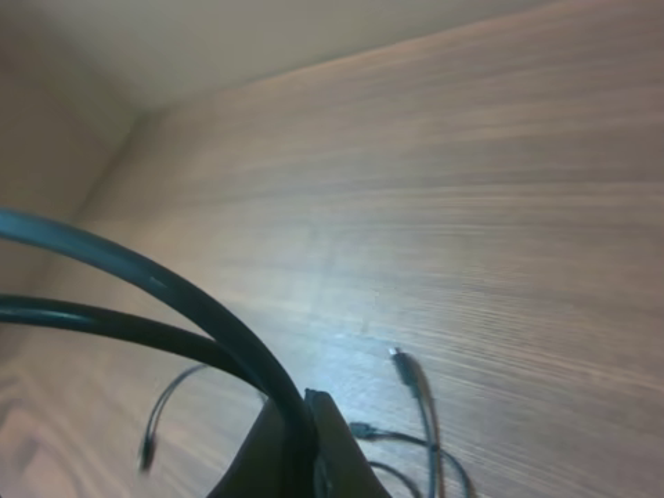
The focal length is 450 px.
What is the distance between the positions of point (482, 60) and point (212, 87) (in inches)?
19.71

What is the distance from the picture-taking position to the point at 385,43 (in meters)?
0.600

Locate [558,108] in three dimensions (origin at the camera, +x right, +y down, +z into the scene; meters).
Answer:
(0.195, -0.121, 0.399)

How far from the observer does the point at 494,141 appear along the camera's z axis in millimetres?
415

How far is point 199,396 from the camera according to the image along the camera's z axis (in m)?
0.438

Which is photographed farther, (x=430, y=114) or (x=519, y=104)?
(x=430, y=114)

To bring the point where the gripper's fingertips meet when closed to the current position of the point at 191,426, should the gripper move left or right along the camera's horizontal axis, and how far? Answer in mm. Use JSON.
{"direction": "left", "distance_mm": 129}

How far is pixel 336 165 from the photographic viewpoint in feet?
1.686

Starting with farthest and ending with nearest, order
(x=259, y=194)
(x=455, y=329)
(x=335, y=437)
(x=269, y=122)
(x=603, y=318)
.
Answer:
(x=269, y=122)
(x=259, y=194)
(x=455, y=329)
(x=603, y=318)
(x=335, y=437)

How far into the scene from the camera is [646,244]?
0.306 metres

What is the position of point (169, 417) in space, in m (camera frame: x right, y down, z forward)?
(-0.165, 0.171, 0.445)

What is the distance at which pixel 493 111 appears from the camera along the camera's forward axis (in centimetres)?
43.5

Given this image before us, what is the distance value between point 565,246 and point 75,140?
0.880m

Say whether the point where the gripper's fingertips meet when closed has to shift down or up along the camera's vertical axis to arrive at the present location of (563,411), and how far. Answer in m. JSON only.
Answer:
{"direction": "down", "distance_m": 0.064}

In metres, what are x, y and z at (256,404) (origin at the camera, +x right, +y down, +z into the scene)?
(-0.068, 0.140, 0.398)

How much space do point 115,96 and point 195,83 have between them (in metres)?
0.225

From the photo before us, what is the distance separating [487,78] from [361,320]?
0.914 feet

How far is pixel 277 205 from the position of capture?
53.2 centimetres

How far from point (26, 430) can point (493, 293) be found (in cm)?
60.5

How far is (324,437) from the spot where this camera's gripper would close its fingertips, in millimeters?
26

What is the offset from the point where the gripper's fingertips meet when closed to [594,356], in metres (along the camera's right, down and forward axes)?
(0.169, 0.032, 0.193)

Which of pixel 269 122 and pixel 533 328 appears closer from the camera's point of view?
pixel 533 328

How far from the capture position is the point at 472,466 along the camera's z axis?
0.947ft

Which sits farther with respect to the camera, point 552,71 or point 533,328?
point 552,71

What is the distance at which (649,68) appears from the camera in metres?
0.374

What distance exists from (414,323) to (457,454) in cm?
10.1

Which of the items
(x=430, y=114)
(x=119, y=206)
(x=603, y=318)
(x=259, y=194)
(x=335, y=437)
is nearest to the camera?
(x=335, y=437)
